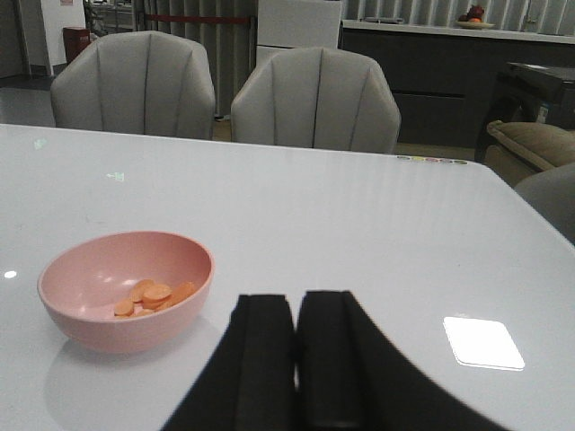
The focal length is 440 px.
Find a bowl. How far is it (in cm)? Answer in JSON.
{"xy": [92, 276], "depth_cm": 37.3}
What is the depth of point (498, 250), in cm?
55.2
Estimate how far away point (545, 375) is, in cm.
36.1
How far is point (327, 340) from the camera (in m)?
0.088
